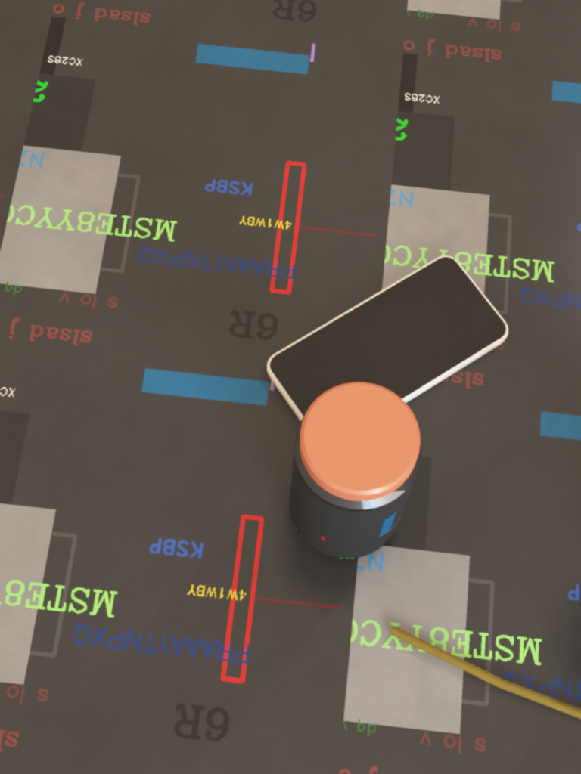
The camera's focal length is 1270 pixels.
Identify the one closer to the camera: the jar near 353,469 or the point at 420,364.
The jar near 353,469.
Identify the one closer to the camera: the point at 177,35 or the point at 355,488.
The point at 355,488.
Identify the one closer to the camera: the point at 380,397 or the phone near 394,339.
The point at 380,397.
